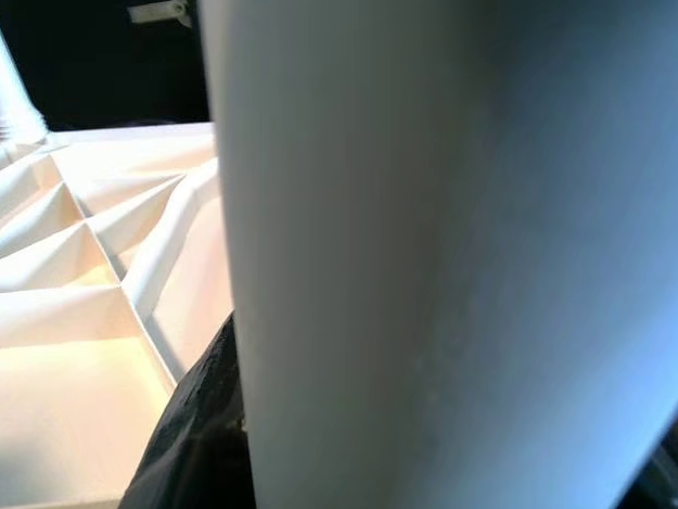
<question>Can you tell how far the held leg at (x=427, y=255) is from the camera?
(A) 5cm (B) 7cm</question>
<answer>A</answer>
<question>Checking: how far is the spot at pixel (x=420, y=91) from my camera right now, in cm?</question>
<answer>5cm.</answer>
<question>Tell me how far into the scene the spot at pixel (x=417, y=23) sits, measured from the camera.
(A) 3cm (B) 4cm</question>
<answer>B</answer>
<question>The spot at pixel (x=276, y=13) — depth?
(A) 4cm (B) 8cm (C) 6cm (D) 11cm</question>
<answer>C</answer>
